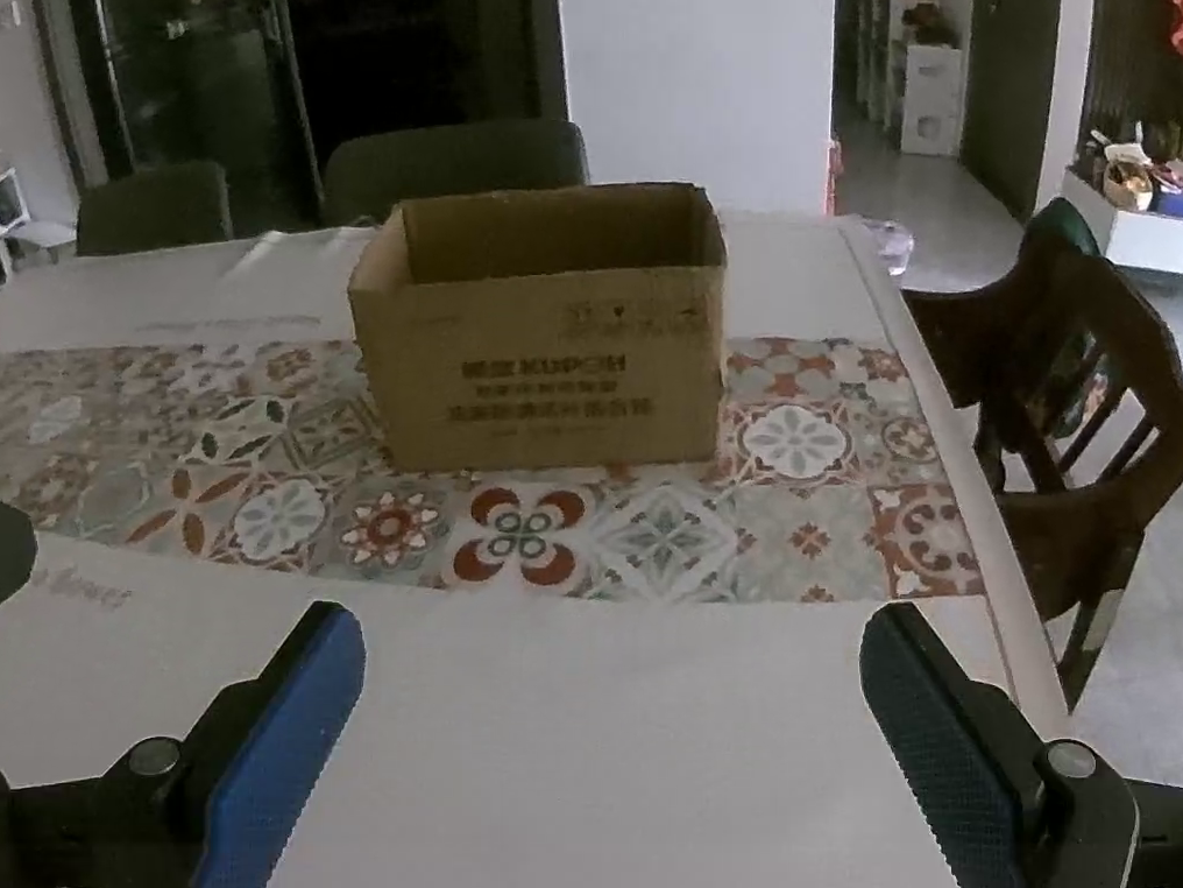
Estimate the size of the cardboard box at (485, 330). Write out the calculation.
True size ≈ 22.3 cm
Edge pixels: (357, 337), (722, 319)
Apparent size = √((722 - 357)² + (337 - 319)²) = 365 px
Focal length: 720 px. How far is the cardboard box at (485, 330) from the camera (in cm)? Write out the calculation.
Depth = focal length · true size / apparent size = 720 · 22.3 / 365 = 44.0 cm
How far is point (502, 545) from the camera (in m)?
0.437
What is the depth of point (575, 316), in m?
0.416
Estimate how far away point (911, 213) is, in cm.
269.0
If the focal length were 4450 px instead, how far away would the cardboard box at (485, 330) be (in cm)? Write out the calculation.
Depth = focal length · true size / apparent size = 4450 · 22.3 / 365 = 271.9 cm
